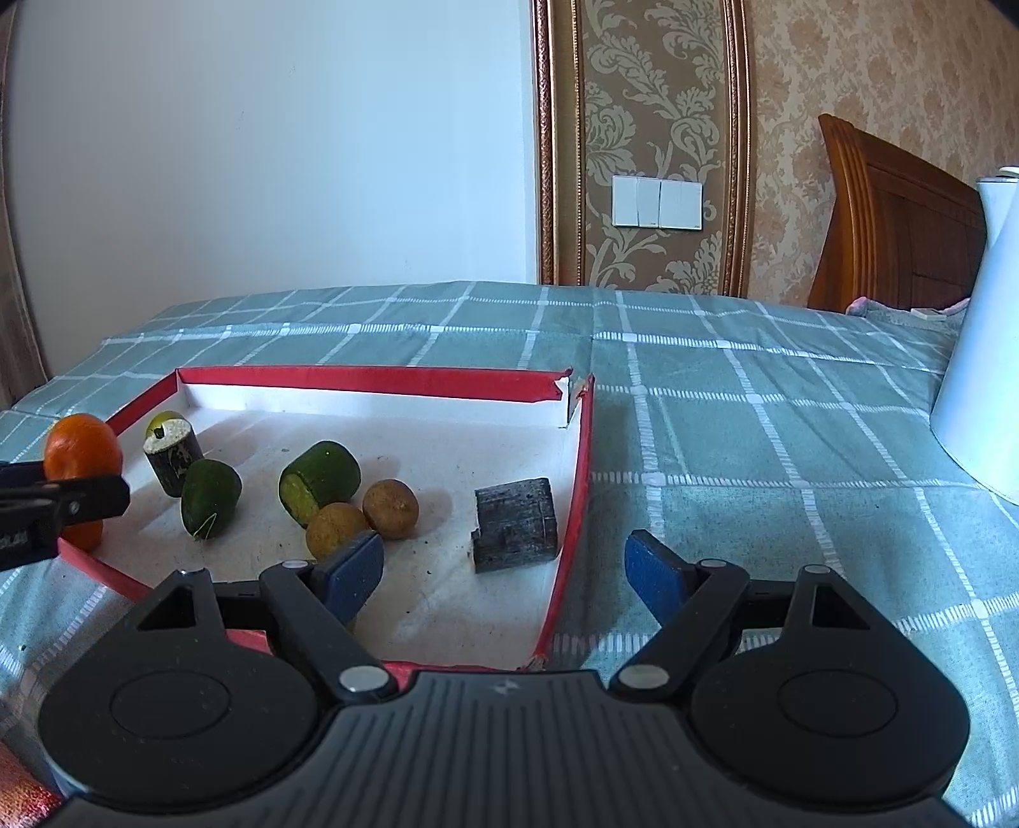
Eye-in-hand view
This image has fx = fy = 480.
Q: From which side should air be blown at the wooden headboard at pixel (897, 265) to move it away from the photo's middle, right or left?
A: left
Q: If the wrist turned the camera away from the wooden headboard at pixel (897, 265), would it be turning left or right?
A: left
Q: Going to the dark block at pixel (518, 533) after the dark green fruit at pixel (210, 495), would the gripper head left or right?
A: right
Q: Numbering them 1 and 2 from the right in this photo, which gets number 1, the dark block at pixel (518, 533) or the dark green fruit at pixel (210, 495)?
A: the dark block
